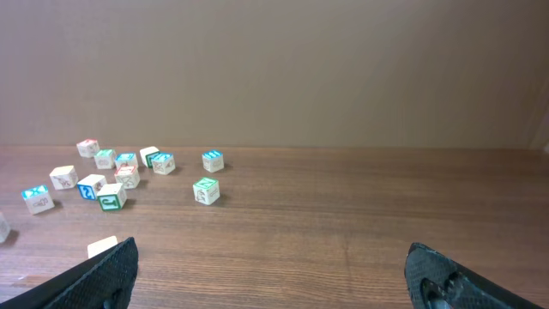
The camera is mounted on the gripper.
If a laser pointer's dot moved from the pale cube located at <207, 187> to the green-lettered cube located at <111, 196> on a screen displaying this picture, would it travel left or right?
left
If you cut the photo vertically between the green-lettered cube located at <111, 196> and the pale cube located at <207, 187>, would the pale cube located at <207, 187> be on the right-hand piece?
yes
